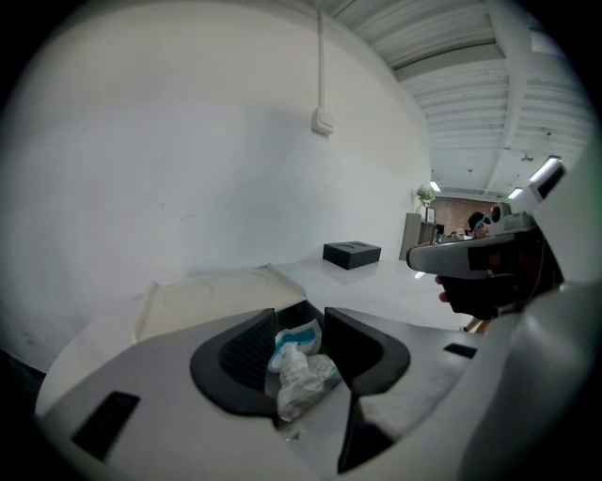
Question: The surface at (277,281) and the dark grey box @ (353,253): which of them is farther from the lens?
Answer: the dark grey box @ (353,253)

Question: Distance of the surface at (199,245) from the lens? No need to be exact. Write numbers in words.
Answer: thirty-eight centimetres

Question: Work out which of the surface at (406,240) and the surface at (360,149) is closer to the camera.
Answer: the surface at (360,149)

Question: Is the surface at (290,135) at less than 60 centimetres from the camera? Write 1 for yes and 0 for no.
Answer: 1

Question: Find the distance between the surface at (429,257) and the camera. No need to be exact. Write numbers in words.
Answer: eleven centimetres

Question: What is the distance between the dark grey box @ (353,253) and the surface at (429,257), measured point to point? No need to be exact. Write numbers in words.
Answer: forty-one centimetres

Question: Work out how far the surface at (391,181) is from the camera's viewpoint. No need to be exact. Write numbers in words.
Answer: eighty-five centimetres

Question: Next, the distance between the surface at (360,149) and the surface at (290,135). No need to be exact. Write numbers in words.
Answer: forty-one centimetres

